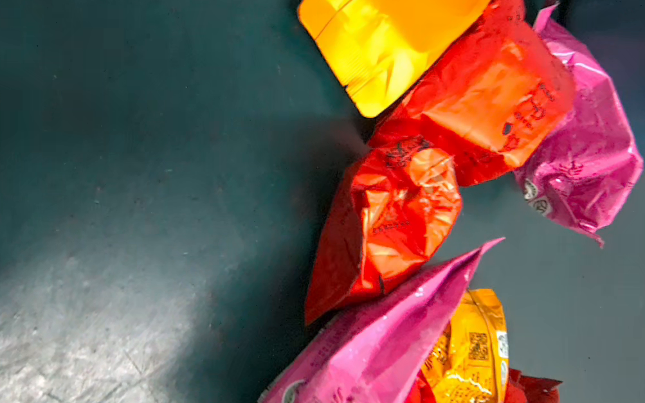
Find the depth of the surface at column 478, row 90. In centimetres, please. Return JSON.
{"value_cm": 18.3}
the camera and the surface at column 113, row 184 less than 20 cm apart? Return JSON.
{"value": true}
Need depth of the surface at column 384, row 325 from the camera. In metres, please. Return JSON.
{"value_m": 0.168}
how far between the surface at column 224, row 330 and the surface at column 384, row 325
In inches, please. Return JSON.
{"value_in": 2.4}
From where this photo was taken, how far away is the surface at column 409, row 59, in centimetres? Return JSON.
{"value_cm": 17.8}
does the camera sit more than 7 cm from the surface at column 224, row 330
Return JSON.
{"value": true}
